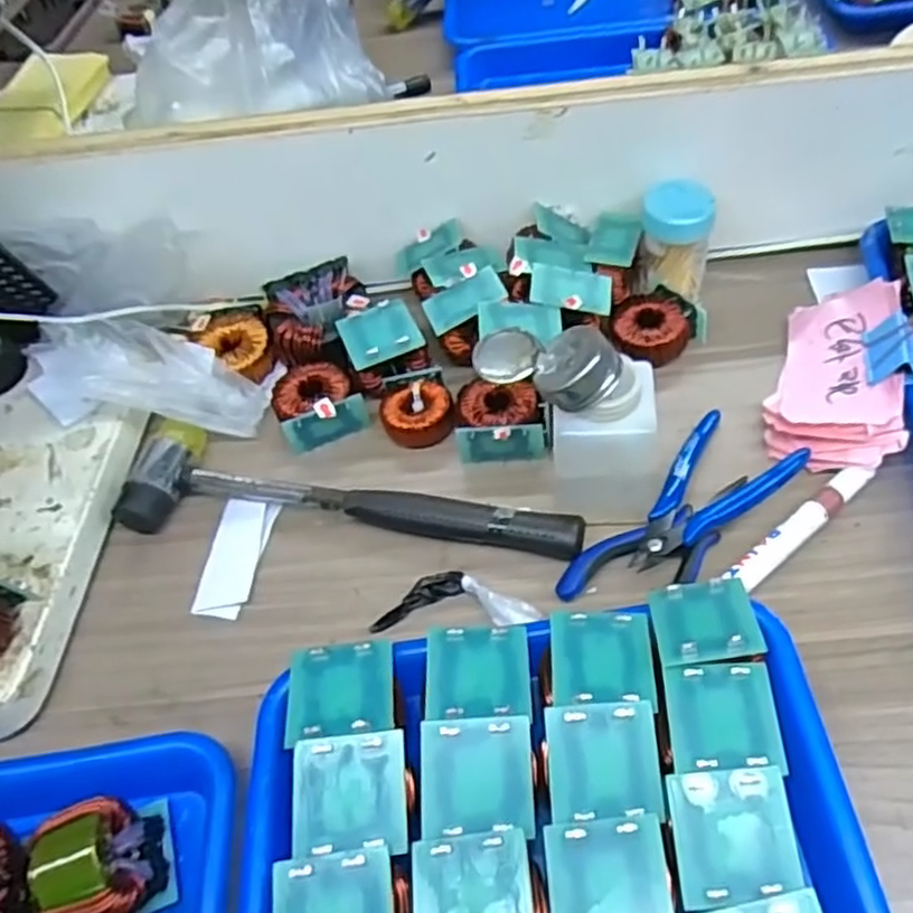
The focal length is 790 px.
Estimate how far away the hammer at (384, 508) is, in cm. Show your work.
Edges: (120, 488), (582, 518)
Physical size parallel to the image plane ≈ 26.5 cm
Size in pixels = √((582 − 120)² + (518 − 488)²) = 463 px
Depth = focal length × physical size / size in pixels = 790 × 26.5 / 463 = 45.2 cm
